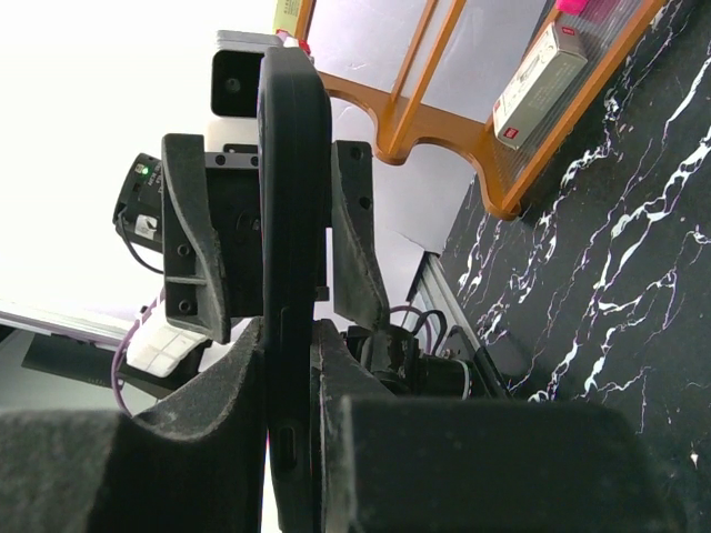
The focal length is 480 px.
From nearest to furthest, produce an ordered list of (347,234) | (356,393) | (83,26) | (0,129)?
1. (356,393)
2. (347,234)
3. (83,26)
4. (0,129)

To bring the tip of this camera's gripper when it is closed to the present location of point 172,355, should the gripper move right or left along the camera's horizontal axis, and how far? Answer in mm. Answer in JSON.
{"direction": "left", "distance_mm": 181}

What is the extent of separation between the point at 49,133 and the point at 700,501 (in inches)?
33.05

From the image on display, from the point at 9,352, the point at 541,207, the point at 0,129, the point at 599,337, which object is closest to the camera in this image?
the point at 599,337

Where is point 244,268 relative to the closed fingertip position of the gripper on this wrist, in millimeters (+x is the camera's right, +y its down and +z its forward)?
(-43, -18, 122)

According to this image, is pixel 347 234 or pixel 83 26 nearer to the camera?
pixel 347 234

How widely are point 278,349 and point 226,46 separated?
0.676 ft

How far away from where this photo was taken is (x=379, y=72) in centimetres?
70.5

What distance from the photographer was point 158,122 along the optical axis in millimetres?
695

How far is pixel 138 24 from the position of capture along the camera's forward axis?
64.0 centimetres

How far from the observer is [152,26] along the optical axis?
2.108 feet

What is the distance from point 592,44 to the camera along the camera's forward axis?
0.472 metres

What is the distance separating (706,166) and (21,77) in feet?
2.657

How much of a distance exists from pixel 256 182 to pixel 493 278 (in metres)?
0.375

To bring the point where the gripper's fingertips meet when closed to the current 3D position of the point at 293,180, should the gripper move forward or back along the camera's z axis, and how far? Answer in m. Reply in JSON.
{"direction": "back", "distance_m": 0.053}

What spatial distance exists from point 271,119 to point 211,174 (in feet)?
0.642

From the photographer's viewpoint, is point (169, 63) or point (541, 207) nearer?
point (541, 207)

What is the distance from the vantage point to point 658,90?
1.293ft

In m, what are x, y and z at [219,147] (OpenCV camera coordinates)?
(-0.081, -0.070, 0.279)

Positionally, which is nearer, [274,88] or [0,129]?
[274,88]

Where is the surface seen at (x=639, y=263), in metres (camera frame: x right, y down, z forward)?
(0.204, -0.002, 0.363)

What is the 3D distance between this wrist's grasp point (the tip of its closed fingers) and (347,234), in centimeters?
11.0

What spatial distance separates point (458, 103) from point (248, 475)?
72.1cm

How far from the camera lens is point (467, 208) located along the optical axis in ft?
2.362

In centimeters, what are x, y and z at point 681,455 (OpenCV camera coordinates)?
(18.7, 10.9, 28.9)

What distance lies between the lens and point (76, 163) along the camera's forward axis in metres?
0.712

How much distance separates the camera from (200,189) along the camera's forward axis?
9.32 inches
